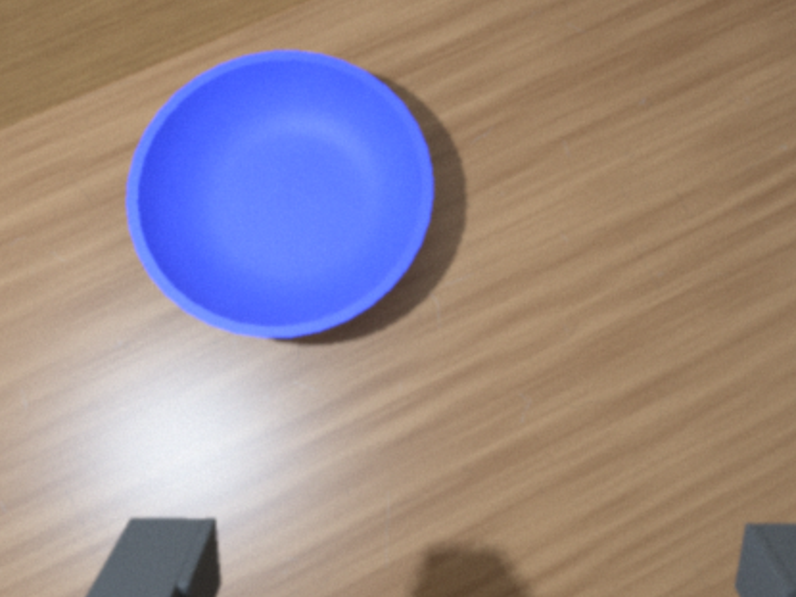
[request] What forward advance puts the fingertips level with the bowl seen at (279, 194)?
[reply] about 124 millimetres
[request] How far away is the point at (66, 452) from the hand's fingertips?
[reply] about 144 millimetres
[request] Quick one: gripper-relative move to the point at (196, 68), all three components?
[reply] 83 millimetres to the left, then 67 millimetres up, then 153 millimetres forward
[request] What do the fingertips have to move, sideways, up/down and forward/back, to reach the point at (656, 571)?
[reply] 53 millimetres to the right, then 60 millimetres down, then 67 millimetres forward
